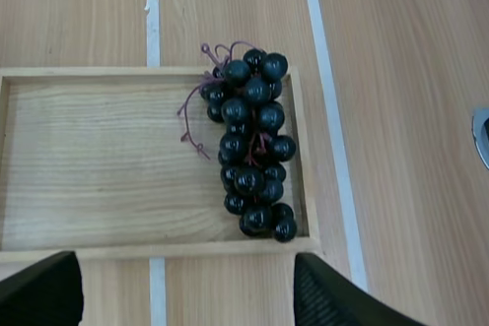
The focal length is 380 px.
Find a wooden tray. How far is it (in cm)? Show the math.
Position in the image: (88, 172)
Endpoints: (138, 68), (145, 257)
Apparent size = √((145 - 138)² + (257 - 68)²) = 189 px
Physical size ≈ 15.9 cm
Depth = focal length × physical size / apparent size = 380 × 15.9 / 189 = 32.0 cm
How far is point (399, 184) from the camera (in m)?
0.344
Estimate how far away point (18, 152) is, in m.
0.314
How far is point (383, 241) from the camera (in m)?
0.327
